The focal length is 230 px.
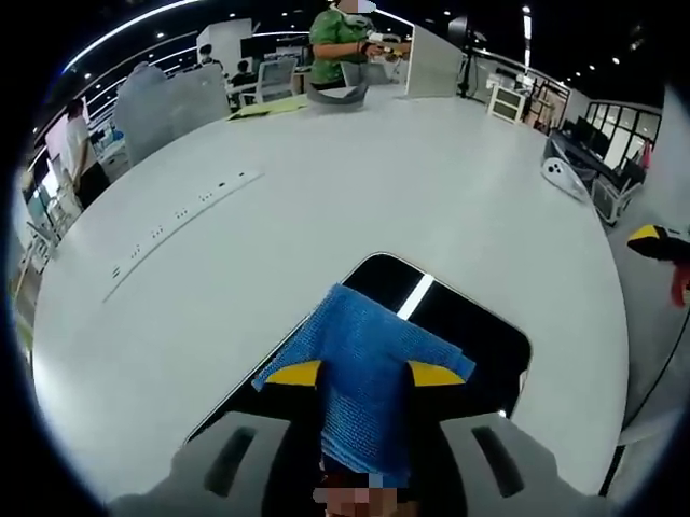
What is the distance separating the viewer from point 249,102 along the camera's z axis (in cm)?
192.3

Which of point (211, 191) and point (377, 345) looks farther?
point (211, 191)

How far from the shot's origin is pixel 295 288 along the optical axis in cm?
17.4

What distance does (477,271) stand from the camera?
7.49 inches

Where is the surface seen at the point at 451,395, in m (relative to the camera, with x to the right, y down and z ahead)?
(0.036, 0.051, 0.071)

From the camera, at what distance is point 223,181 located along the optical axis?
28.2 cm

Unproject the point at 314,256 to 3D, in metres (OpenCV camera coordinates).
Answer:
(-0.038, -0.005, 0.195)

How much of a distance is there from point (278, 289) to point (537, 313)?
0.764ft

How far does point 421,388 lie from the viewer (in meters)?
0.079

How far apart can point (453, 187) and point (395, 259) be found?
168mm

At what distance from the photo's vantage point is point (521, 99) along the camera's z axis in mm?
725

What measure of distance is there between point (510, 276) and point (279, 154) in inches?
14.60

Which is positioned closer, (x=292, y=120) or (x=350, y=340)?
(x=350, y=340)

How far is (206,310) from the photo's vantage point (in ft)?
0.507

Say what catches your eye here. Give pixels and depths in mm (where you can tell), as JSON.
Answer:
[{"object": "blue cleaning cloth", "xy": [372, 366], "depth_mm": 115}, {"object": "white panel", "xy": [431, 65]}, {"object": "dark rectangular mirror", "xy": [474, 323]}, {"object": "white table", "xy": [323, 194], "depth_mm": 255}]

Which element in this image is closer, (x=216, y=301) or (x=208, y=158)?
(x=216, y=301)

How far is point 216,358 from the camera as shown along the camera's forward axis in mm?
131

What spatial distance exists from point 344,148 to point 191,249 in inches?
11.09
